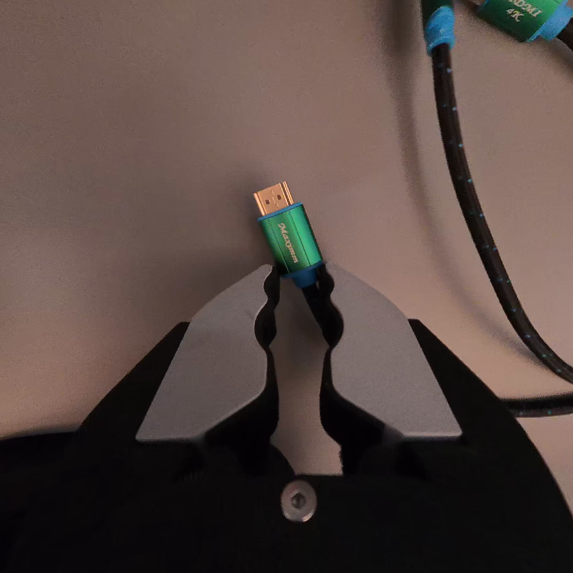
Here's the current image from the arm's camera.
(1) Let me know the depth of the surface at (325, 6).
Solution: It's roughly 133 mm from the lens.
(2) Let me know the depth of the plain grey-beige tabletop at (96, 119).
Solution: It's roughly 143 mm from the lens.
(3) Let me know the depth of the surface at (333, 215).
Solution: It's roughly 144 mm from the lens.
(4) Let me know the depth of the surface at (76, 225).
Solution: It's roughly 149 mm from the lens.
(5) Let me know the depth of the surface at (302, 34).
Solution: It's roughly 135 mm from the lens.
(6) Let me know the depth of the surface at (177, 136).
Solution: It's roughly 142 mm from the lens.
